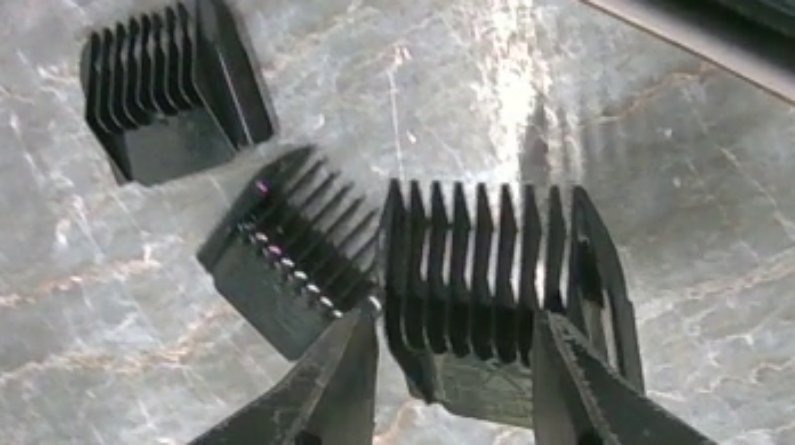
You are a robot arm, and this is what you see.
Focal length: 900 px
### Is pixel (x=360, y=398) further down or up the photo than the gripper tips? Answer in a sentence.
In the photo, pixel (x=360, y=398) appears further down.

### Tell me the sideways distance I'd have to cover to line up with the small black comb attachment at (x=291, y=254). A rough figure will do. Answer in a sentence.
Measured left/right from the fingertips, the small black comb attachment at (x=291, y=254) sits 0.04 m left.

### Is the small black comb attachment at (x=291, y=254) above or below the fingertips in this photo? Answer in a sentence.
The small black comb attachment at (x=291, y=254) appears above the fingertips in the photo.

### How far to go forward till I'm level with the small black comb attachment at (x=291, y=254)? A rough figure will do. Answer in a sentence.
The forward distance from the fingertips along the tool axis to the small black comb attachment at (x=291, y=254) is 0.06 m.

